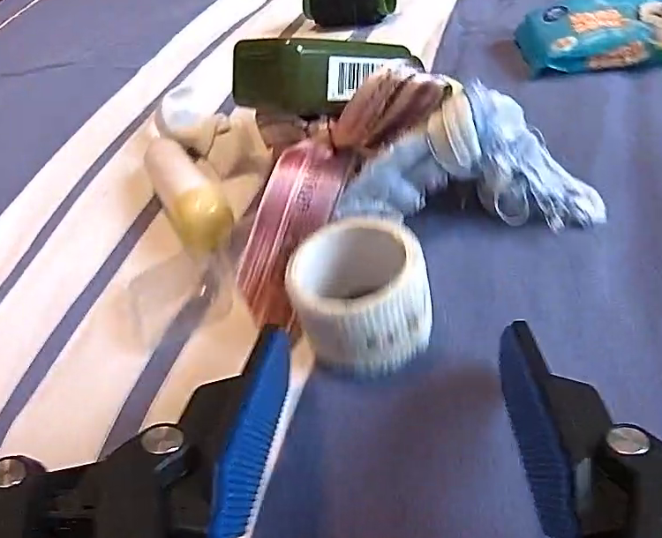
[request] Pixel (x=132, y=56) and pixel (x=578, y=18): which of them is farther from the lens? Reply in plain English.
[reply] Pixel (x=132, y=56) is farther.
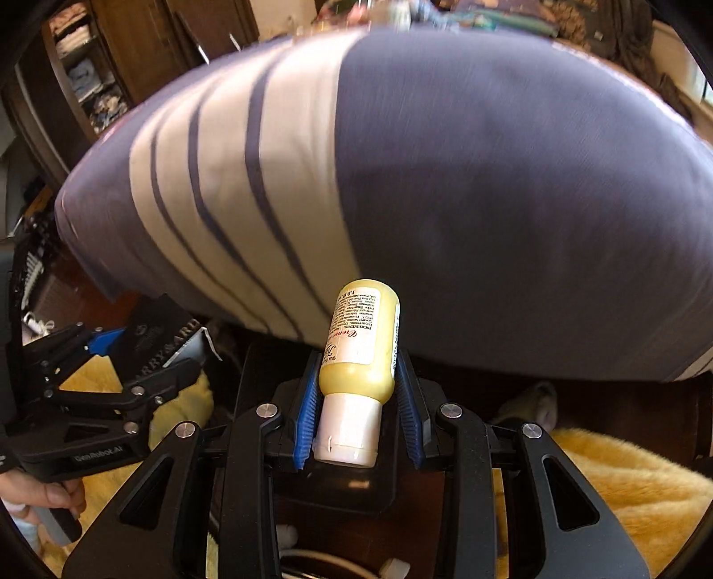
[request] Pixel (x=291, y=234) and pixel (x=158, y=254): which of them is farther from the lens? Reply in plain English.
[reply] Pixel (x=158, y=254) is farther.
